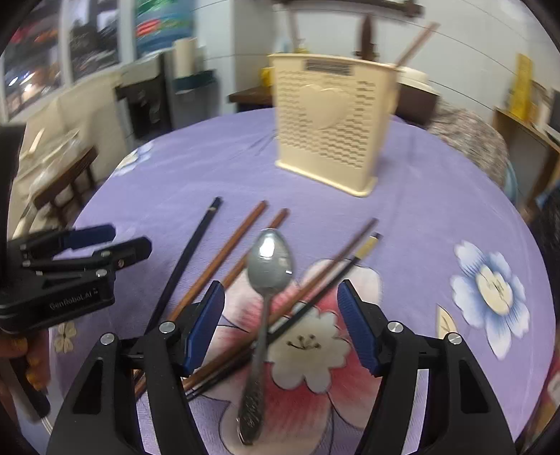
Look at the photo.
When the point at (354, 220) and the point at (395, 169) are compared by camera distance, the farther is the point at (395, 169).
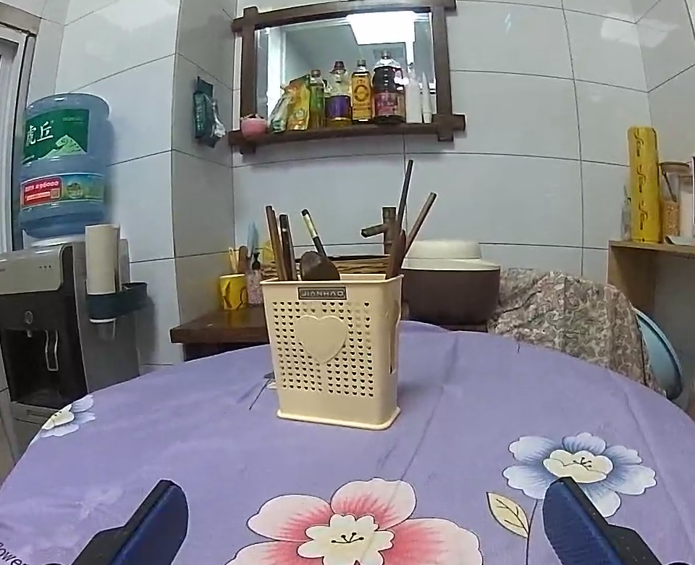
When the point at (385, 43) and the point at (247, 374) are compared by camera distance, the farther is the point at (385, 43).
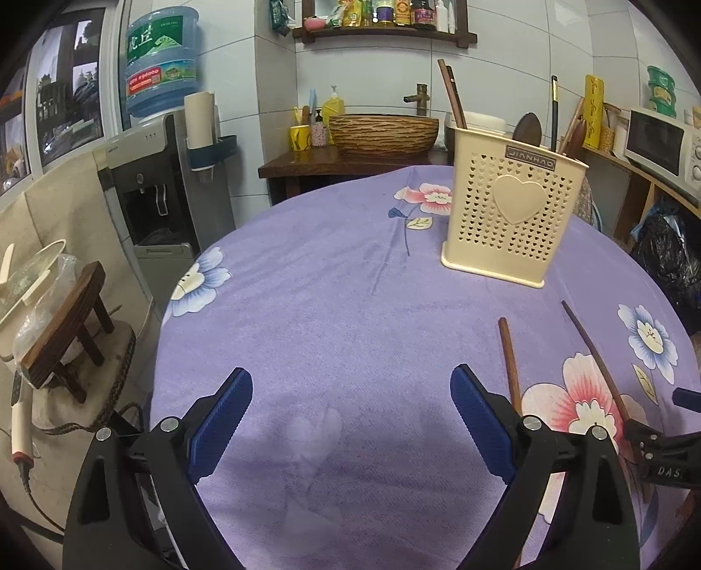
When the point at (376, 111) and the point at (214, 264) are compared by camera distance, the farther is the point at (376, 111).
